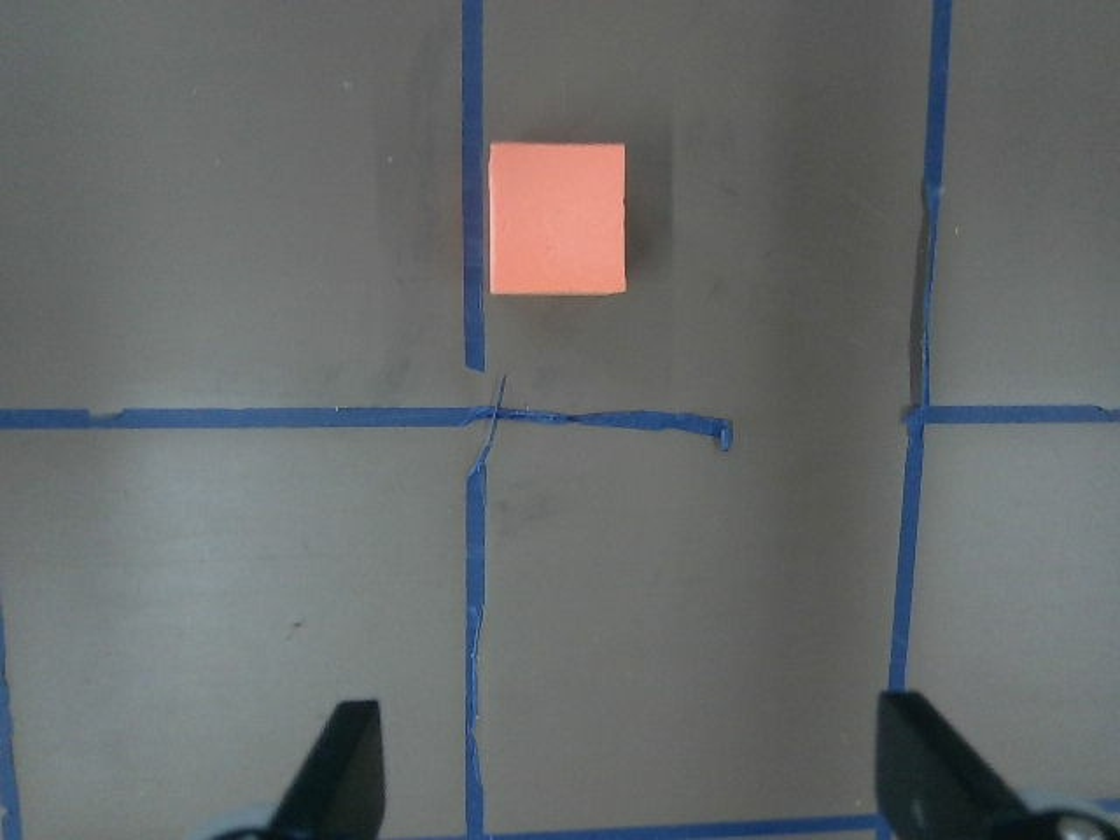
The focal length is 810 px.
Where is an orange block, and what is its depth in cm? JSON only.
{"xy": [557, 193], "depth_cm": 34.1}
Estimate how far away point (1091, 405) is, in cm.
44.0
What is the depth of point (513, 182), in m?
0.339
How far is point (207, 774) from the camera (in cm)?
42.8
